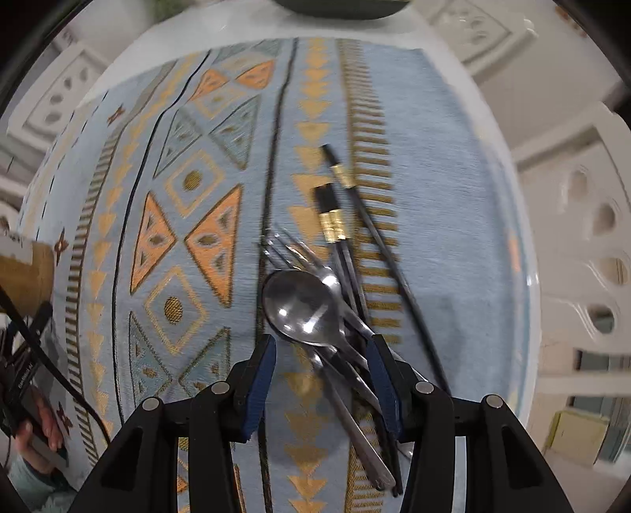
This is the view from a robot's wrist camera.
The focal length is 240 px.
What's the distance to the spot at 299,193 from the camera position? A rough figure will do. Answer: 17 cm
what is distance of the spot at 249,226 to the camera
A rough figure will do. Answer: 17 cm
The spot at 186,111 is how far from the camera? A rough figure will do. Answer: 18 cm
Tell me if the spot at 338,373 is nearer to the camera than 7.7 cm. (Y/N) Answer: N
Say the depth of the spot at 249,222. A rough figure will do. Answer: 17 cm
